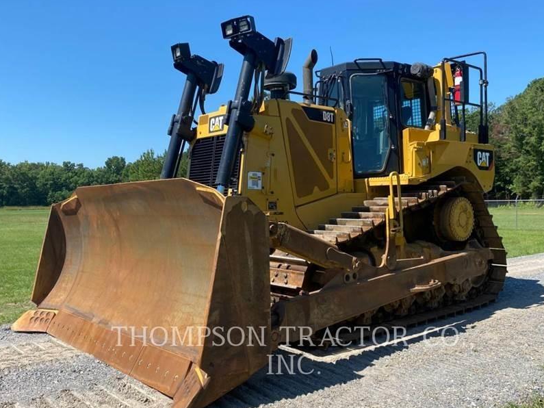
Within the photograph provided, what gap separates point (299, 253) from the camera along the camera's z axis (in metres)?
4.82

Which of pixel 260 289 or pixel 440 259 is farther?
pixel 440 259

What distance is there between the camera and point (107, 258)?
221 inches

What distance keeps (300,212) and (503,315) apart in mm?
3216

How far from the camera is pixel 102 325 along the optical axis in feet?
16.6

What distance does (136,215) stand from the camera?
507 centimetres

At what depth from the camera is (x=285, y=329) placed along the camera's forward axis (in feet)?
15.0

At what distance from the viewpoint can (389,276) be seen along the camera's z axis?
5.82 m

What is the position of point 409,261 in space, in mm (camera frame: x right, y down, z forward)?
(1663, 691, 6226)

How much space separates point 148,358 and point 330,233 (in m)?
2.39

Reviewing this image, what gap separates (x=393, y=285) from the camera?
585cm

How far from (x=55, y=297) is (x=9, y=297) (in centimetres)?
346

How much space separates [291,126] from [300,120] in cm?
18

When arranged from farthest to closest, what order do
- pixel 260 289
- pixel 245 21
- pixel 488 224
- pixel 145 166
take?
pixel 145 166 → pixel 488 224 → pixel 245 21 → pixel 260 289

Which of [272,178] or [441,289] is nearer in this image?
[272,178]

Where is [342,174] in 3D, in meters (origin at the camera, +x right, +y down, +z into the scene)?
(0.91, -0.38, 6.66)

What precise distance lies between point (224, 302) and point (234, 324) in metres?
0.22

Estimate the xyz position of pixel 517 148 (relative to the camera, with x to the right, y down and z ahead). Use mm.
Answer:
(24419, -5540, 51261)

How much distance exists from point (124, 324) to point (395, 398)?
251 centimetres

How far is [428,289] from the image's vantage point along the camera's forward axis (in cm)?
627

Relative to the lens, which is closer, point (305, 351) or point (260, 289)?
point (260, 289)

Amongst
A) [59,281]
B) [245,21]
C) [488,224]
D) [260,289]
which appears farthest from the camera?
[488,224]

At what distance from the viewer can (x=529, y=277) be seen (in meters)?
10.1
